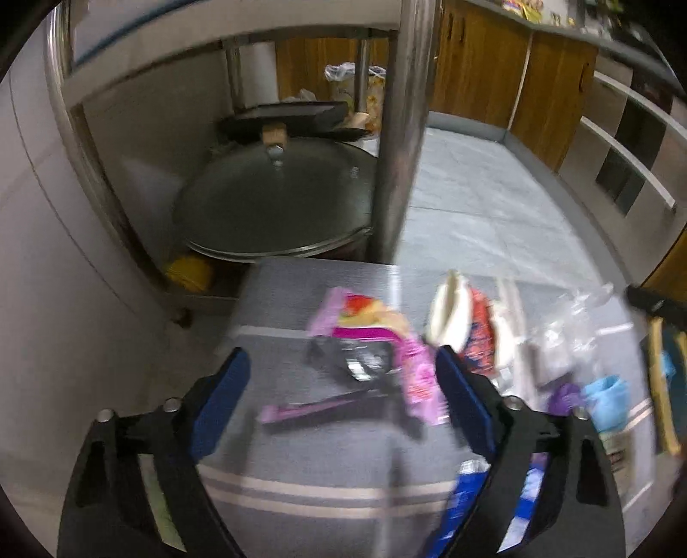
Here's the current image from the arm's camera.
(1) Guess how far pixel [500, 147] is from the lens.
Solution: 43.1 inches
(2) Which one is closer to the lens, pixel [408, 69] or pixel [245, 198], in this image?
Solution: Pixel [408, 69]
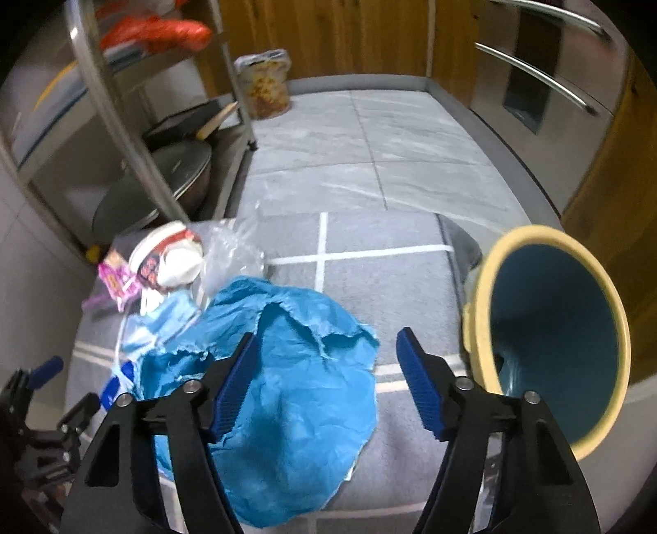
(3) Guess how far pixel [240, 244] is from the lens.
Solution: 8.6 inches
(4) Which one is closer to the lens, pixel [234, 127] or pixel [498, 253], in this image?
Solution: Pixel [498, 253]
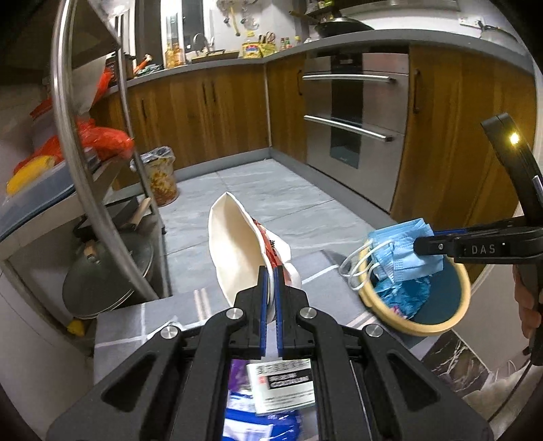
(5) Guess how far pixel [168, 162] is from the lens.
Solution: 40.9 inches
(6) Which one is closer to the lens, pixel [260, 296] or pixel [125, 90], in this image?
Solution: Pixel [260, 296]
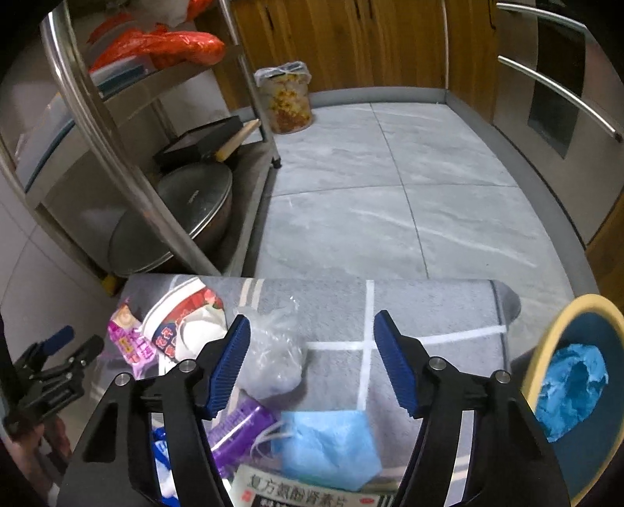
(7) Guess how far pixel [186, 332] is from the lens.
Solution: 8.0 inches
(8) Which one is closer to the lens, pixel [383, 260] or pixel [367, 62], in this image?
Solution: Pixel [383, 260]
